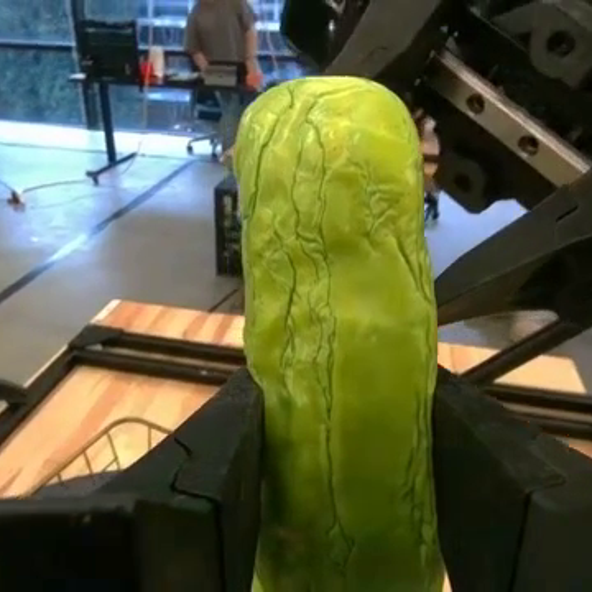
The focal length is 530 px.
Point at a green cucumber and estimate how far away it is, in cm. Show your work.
Position in the image: (341, 329)
Endpoints: (244, 339), (437, 331)
Size in pixels = √((437 − 244)² + (339 − 331)²) = 193 px
True size ≈ 3.5 cm
Distance from the camera = focal length × true size / size in pixels = 530 × 3.5 / 193 = 9.6 cm
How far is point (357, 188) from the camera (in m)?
0.09
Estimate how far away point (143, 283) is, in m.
2.81
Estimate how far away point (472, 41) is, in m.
0.15
